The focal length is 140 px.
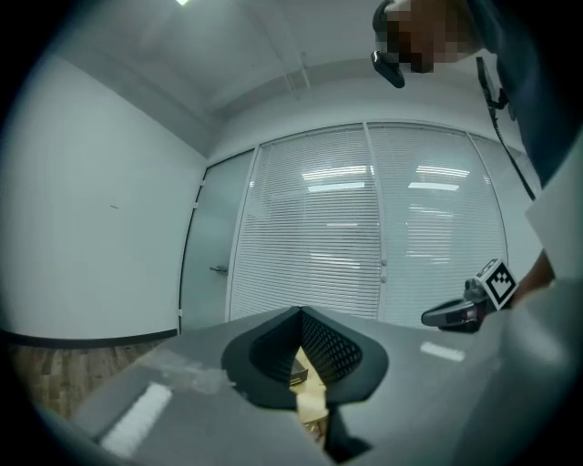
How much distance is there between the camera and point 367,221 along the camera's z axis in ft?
2.75

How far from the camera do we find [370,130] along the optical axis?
956 millimetres

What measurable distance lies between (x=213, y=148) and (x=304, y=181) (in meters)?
1.76

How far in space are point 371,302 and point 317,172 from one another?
3.328ft

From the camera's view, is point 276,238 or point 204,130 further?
point 204,130

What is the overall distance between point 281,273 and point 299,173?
0.82 m

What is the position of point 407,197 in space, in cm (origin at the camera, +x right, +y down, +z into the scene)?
(77.2, -24.9, 76.7)

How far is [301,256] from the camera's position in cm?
93.6

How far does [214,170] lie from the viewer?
62.96 inches

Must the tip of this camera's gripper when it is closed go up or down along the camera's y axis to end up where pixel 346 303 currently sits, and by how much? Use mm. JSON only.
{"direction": "down", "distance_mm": 376}

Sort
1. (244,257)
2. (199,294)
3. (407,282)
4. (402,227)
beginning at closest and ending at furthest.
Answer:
(407,282), (402,227), (244,257), (199,294)

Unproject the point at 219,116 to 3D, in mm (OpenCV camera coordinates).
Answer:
(-1346, -2109, 1835)

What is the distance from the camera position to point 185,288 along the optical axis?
1.33 m

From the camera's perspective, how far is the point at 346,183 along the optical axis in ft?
3.10

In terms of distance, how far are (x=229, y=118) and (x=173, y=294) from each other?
9.598 feet

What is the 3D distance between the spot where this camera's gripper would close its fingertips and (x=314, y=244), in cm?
82.7

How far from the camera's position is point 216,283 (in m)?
1.14

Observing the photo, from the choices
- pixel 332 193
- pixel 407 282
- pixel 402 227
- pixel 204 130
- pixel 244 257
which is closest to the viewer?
pixel 407 282

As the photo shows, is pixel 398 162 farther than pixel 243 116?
No

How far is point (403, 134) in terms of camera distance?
0.84 metres

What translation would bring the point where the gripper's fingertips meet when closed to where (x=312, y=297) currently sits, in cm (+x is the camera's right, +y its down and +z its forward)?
(11.3, 35.6, 73.5)

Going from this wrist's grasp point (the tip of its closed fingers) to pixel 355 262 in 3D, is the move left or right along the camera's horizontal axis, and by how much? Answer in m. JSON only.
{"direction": "right", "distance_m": 0.376}

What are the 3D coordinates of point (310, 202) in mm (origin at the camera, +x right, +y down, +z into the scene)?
(119, -239, 1011)

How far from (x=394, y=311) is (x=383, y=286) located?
0.18 meters

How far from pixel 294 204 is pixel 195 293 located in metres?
1.40

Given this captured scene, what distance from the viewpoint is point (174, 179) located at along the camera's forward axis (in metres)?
1.32

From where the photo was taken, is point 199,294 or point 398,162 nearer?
point 398,162
